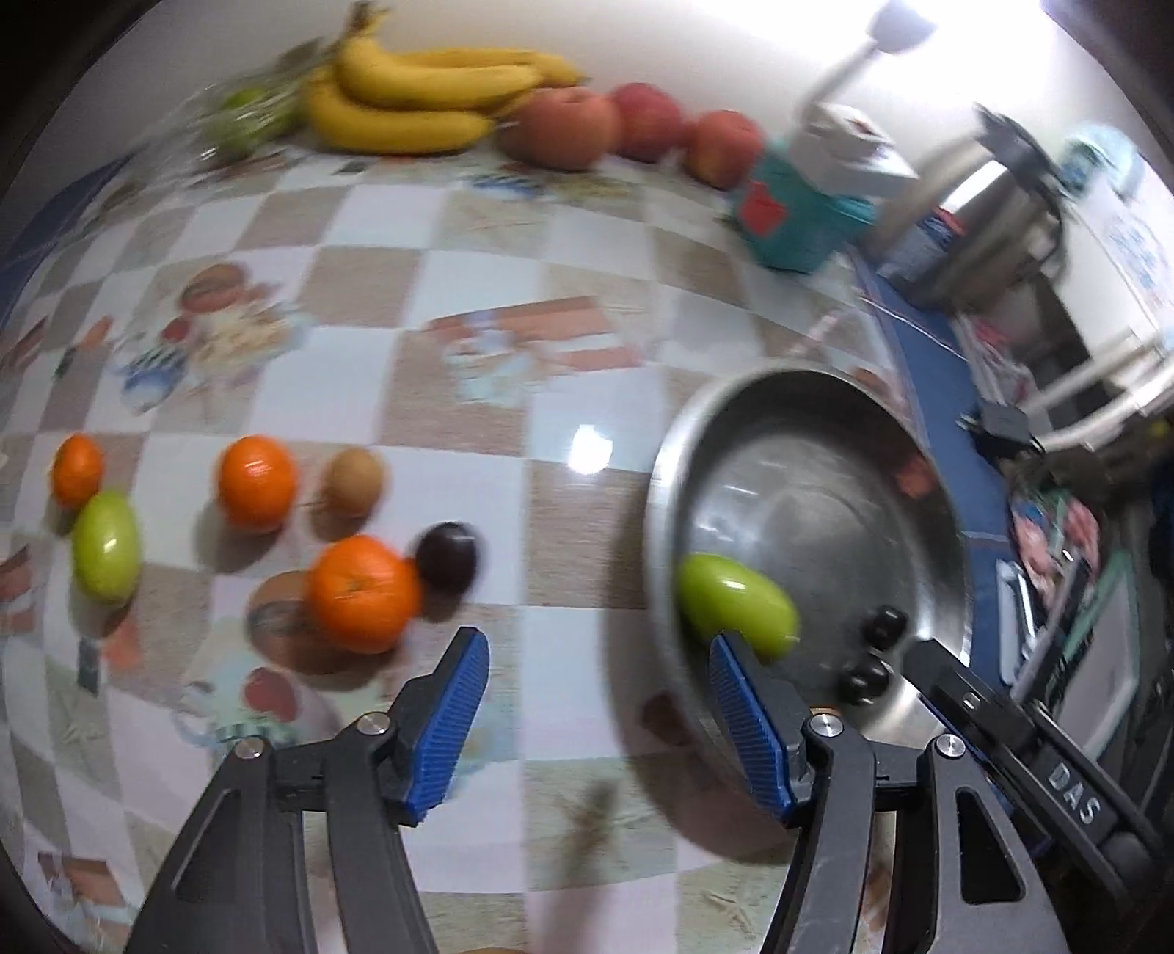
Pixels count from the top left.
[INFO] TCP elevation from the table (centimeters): 4.6
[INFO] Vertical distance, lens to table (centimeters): 17.6
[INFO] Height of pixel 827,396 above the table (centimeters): 2.3
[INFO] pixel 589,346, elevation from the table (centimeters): 0.0
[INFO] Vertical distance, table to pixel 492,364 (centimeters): 0.0
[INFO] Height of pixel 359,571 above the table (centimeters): 3.1
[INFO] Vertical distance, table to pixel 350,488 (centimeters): 1.9
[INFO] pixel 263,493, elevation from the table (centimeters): 2.8
